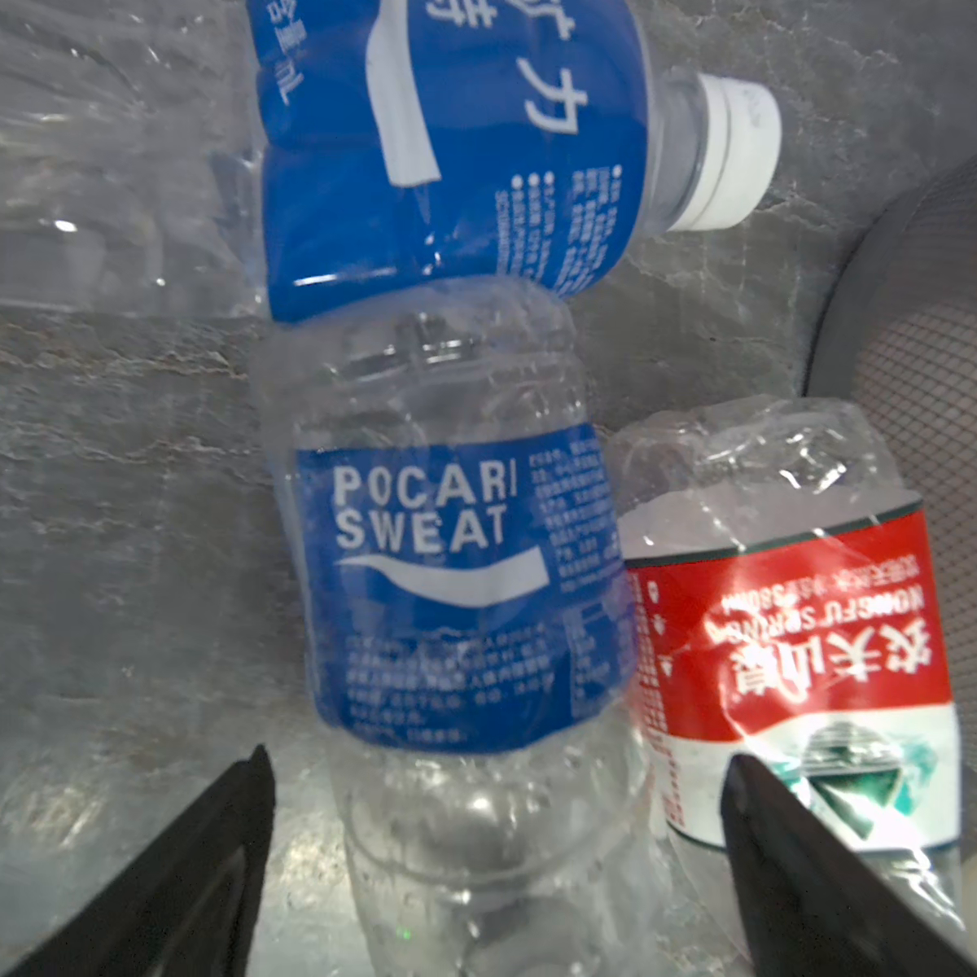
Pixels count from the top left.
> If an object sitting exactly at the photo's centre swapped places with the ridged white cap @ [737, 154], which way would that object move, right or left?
right
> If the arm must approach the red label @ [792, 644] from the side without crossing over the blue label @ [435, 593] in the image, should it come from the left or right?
right
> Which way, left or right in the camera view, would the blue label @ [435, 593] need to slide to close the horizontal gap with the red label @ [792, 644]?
right
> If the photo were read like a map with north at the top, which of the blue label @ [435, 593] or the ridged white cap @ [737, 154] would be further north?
the ridged white cap
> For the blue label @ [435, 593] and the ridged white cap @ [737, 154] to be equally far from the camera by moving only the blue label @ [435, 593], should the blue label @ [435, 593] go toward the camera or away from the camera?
away from the camera
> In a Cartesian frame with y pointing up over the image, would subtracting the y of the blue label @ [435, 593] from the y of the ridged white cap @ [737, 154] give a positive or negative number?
positive
